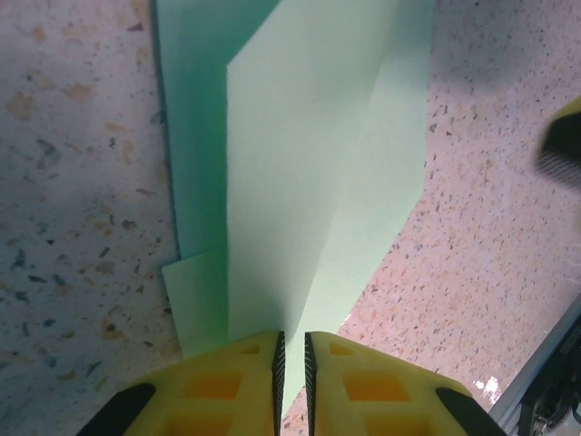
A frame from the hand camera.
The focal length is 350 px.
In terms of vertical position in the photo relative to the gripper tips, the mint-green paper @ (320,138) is further up.
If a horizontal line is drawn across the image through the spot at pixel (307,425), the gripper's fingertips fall above it.
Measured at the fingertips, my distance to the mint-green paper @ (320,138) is 6 centimetres.
